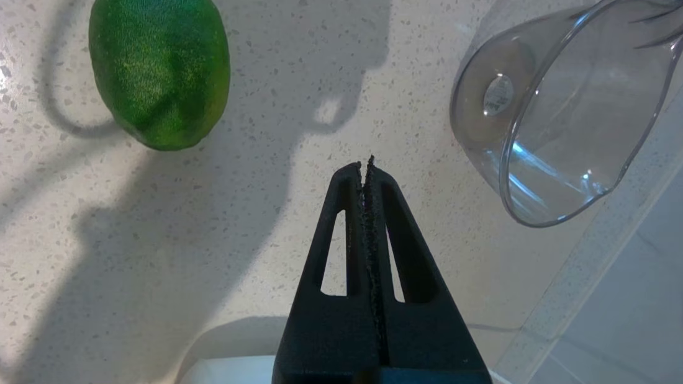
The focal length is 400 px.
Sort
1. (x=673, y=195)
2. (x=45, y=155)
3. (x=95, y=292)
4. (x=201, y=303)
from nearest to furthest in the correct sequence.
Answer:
1. (x=45, y=155)
2. (x=95, y=292)
3. (x=201, y=303)
4. (x=673, y=195)

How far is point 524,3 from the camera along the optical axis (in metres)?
0.310

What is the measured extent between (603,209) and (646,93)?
0.247 metres

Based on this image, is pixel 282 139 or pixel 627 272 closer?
pixel 282 139

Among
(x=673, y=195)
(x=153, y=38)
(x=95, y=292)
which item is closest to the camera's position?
(x=153, y=38)

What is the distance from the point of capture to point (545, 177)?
0.333 m

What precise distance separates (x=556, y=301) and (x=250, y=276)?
448 millimetres

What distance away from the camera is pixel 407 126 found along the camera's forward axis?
315 millimetres

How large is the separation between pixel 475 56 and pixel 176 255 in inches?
10.20

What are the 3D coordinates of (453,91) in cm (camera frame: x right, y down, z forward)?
(8.8, -7.9, 32.3)

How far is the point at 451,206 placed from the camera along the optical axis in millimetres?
375

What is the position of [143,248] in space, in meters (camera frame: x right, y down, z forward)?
(-0.127, 0.036, 0.249)

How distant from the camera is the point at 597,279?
0.557 metres

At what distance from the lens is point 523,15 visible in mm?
315

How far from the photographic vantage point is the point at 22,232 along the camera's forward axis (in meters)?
0.210

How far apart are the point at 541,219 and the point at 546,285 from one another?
27.1cm

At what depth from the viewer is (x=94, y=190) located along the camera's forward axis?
220 mm

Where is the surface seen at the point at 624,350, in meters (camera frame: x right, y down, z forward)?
(0.358, 0.201, 0.520)

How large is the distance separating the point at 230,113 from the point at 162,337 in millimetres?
173

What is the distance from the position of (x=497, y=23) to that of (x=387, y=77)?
0.319ft

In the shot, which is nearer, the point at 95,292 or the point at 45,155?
the point at 45,155

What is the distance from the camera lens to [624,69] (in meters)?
0.307

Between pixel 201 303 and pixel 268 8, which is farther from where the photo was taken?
pixel 201 303
